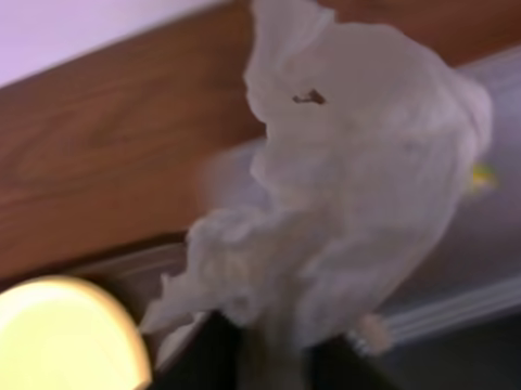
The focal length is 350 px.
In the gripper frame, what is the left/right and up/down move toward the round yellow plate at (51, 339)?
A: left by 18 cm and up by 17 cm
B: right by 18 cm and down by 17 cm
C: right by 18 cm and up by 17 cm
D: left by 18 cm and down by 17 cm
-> D
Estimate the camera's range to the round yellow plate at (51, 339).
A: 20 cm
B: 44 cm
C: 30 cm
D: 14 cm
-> C
